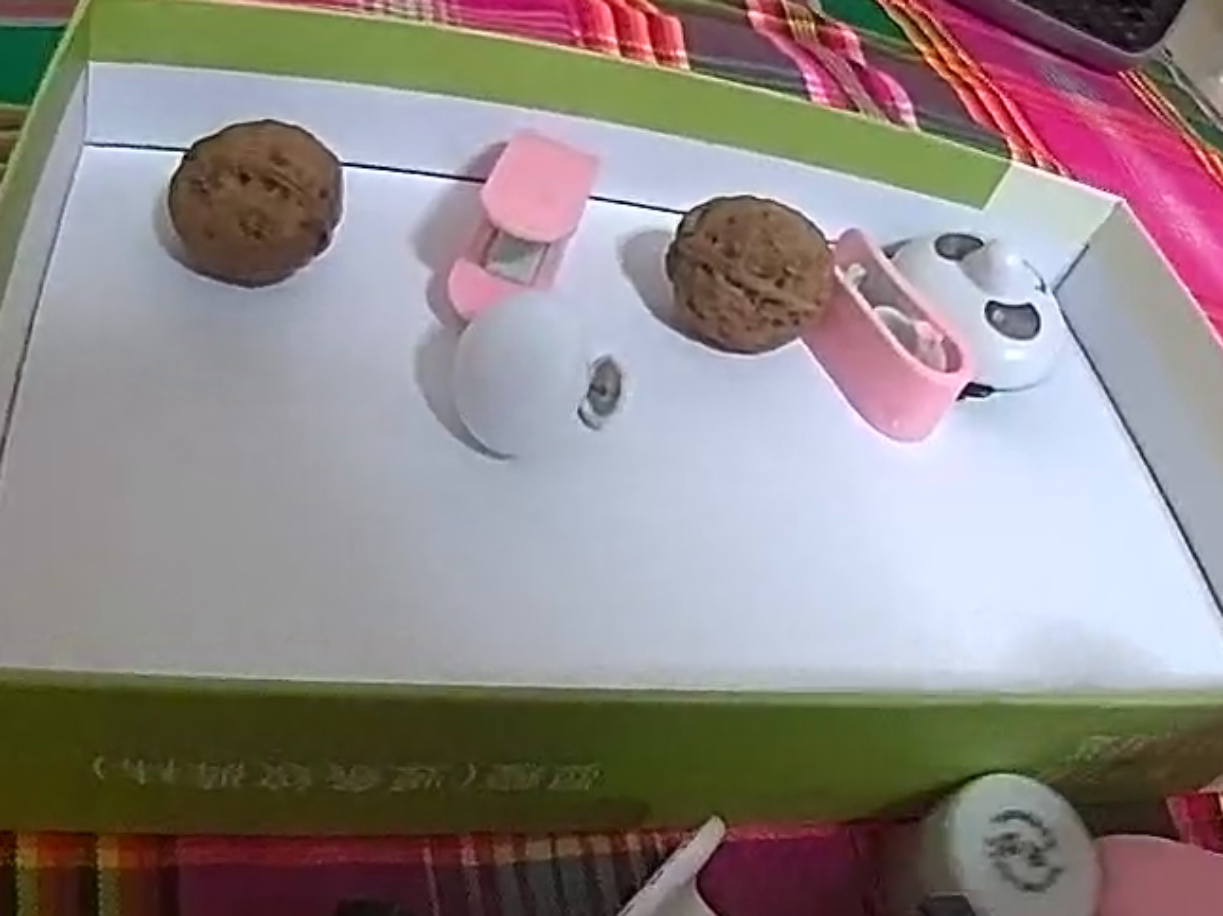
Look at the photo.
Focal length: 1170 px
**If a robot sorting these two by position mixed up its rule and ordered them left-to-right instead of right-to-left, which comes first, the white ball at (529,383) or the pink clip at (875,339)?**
the white ball

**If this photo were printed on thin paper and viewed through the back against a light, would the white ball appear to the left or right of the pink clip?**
right

